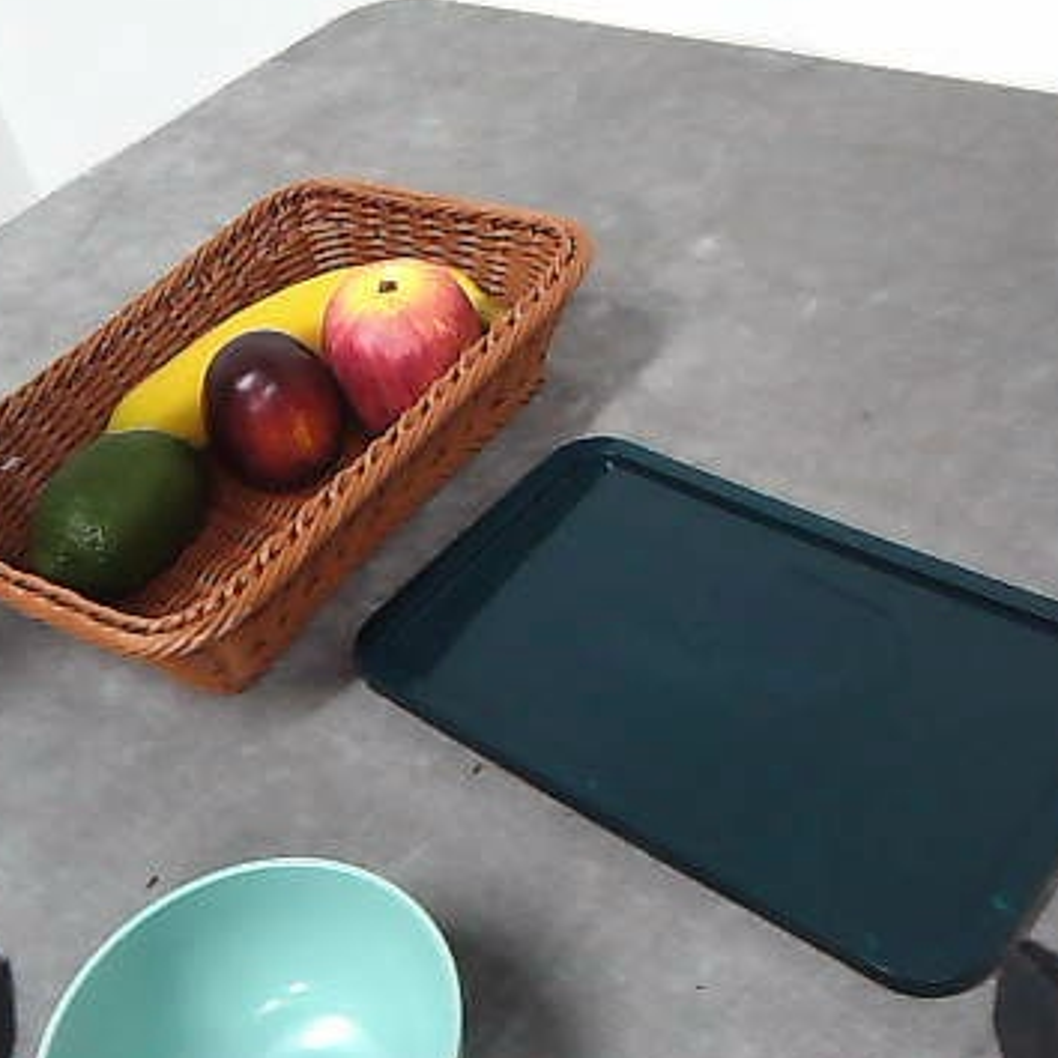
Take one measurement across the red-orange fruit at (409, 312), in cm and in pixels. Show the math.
Actual size ≈ 7.0 cm
Edge pixels: (338, 384), (452, 270)
Size in pixels = sqrt((452 - 338)^2 + (384 - 270)^2) = 161 px
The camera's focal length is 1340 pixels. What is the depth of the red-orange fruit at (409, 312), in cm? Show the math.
Distance from the camera = focal length * actual size / size in pixels = 1340 * 7.0 / 161 = 58.3 cm
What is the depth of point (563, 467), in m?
0.587
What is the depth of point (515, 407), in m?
0.615
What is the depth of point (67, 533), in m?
0.540
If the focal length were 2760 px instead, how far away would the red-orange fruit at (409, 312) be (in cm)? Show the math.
Distance from the camera = focal length * actual size / size in pixels = 2760 * 7.0 / 161 = 120.0 cm
